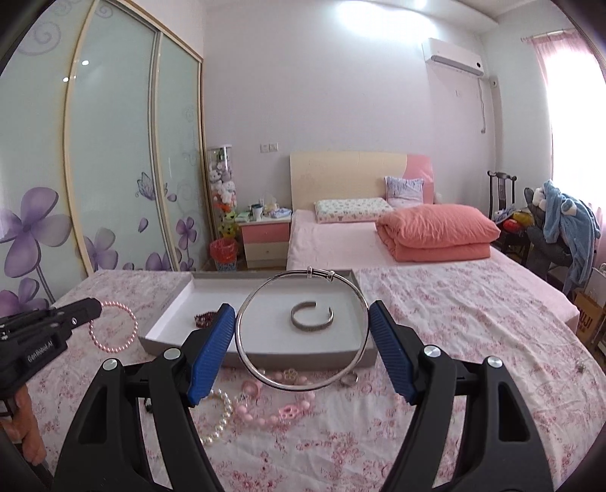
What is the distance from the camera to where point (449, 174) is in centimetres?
218.0

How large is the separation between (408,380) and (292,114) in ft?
7.75

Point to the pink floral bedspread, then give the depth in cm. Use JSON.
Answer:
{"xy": [474, 341], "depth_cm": 24.9}

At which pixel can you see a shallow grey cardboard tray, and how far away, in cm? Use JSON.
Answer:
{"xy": [265, 358], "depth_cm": 24.3}

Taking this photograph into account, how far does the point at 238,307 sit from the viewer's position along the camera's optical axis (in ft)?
1.25

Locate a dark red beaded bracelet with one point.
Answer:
(205, 320)

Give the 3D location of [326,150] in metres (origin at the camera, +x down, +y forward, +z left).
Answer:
(-0.927, 2.138, -0.231)

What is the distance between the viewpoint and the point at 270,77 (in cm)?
187.3

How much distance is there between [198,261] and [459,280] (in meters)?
2.07

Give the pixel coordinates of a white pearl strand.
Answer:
(222,421)

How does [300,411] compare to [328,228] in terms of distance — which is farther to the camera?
[328,228]

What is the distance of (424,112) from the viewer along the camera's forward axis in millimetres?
1957

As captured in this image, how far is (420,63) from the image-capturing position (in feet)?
5.72

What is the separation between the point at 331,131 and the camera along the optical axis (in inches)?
81.70

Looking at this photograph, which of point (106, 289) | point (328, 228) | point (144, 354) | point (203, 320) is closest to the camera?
point (144, 354)

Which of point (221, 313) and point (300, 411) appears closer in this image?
point (221, 313)

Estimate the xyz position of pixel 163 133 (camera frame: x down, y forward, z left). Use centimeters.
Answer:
(-85.0, 138.5, 104.8)

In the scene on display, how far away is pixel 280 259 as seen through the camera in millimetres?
2126

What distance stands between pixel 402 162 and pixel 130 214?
7.717 feet

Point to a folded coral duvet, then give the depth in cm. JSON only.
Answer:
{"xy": [436, 231], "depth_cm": 107.9}

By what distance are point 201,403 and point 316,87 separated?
245.1 centimetres

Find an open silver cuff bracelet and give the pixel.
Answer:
(311, 321)

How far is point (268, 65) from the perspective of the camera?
1.82 m
